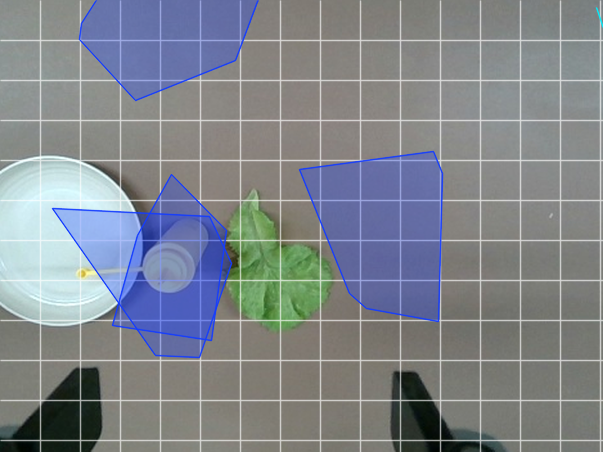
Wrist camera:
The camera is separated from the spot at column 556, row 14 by 23 in.
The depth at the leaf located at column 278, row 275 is 23 in.
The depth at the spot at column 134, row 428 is 25 in.
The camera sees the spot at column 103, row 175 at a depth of 21 in.
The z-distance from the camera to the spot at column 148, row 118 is 22 in.
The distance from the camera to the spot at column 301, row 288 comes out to 24 in.
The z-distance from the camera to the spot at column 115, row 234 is 23 in.
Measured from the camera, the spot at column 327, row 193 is 23 in away.
